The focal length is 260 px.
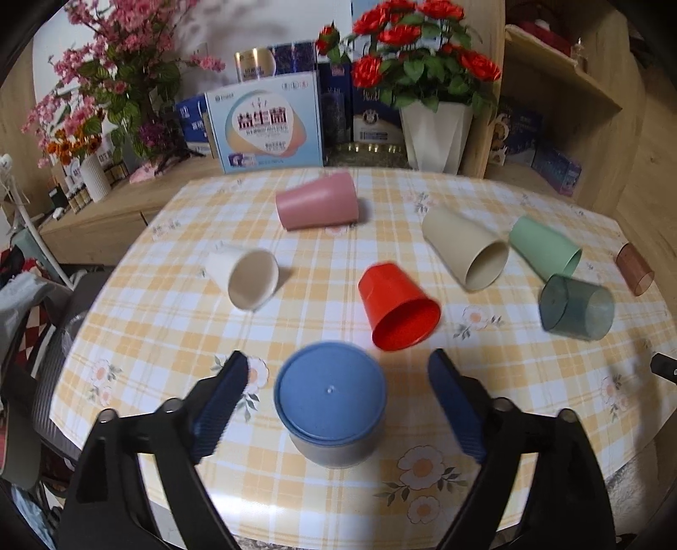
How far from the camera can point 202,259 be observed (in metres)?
0.335

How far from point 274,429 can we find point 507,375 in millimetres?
223

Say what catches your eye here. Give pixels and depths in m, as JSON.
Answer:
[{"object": "blue cup", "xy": [332, 402], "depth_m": 0.109}]

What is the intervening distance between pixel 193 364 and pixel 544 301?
0.403 metres

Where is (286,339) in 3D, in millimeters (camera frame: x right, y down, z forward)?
(-49, 57, 248)

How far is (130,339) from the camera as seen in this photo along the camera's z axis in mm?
244

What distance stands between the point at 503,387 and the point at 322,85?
75.3cm

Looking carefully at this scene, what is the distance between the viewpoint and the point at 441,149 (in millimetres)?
469

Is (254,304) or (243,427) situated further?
(254,304)

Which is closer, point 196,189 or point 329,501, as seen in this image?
point 329,501

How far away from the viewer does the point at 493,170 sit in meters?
0.597

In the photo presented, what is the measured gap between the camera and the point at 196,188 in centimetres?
50.8

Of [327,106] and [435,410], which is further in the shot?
[327,106]

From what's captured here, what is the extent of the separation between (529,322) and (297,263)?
296 mm

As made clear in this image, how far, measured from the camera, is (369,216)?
0.386 m

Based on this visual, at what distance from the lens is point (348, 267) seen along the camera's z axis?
0.313m

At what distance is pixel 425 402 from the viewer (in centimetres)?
19.9

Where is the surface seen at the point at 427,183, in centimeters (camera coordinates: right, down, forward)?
(17.8, -19.1, 46.5)
